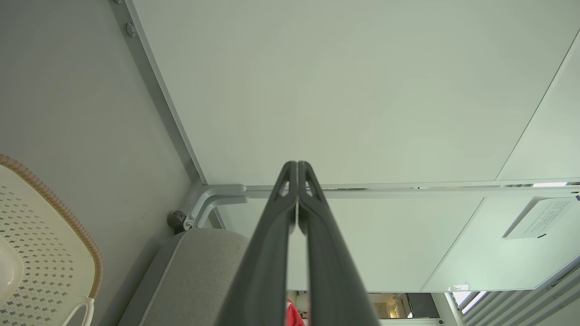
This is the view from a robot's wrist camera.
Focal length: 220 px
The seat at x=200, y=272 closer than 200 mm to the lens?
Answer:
no
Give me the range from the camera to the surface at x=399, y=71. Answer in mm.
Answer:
Around 566 mm.
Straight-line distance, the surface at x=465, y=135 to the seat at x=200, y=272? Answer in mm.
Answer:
Best guess: 845 mm.
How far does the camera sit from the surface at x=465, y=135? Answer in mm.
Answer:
Close to 664 mm.
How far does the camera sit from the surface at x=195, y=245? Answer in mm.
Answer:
619 mm, roughly.
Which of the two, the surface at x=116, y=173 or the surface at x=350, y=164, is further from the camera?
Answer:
The surface at x=350, y=164 lies farther out.
